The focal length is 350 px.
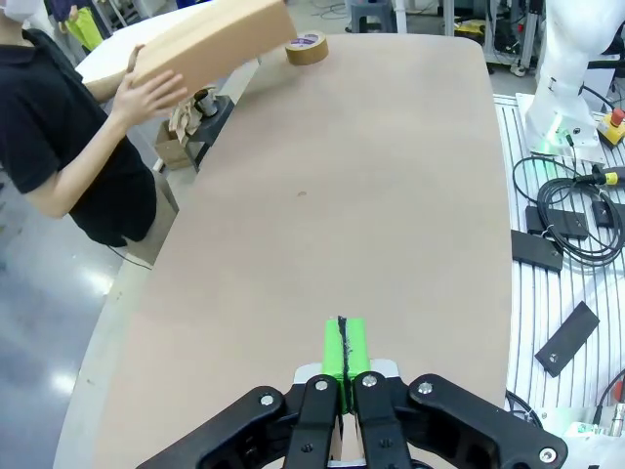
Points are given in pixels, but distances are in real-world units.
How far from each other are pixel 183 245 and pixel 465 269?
0.45 m

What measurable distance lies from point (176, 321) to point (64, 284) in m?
1.53

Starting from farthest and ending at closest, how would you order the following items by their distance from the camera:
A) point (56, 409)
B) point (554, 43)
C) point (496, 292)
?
point (56, 409) → point (554, 43) → point (496, 292)

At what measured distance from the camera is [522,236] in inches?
26.22

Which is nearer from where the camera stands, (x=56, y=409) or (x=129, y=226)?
(x=129, y=226)

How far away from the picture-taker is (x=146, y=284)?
527mm

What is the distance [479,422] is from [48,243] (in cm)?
228.3

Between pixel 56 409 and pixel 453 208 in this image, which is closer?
pixel 453 208

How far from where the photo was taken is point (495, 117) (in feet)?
2.19

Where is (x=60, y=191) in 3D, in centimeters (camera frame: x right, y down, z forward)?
(-44.4, -9.2, 52.9)

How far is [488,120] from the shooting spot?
665 mm

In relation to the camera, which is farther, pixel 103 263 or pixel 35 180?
pixel 103 263

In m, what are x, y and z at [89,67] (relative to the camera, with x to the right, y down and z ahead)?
(-0.852, -0.685, 1.095)

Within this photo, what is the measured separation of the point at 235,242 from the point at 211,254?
4.3 cm

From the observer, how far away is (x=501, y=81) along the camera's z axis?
77.12 inches

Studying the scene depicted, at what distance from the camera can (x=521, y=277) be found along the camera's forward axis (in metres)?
0.63

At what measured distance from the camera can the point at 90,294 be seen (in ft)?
5.00

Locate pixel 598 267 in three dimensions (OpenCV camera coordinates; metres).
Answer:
(0.670, 0.057, 0.617)

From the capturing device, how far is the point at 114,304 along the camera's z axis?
4.475 ft

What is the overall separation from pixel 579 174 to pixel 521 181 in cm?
21.5

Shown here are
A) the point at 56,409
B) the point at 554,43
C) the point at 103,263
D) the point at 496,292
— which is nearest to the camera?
the point at 496,292

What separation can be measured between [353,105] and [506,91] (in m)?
1.83

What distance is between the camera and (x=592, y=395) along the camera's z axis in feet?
1.58
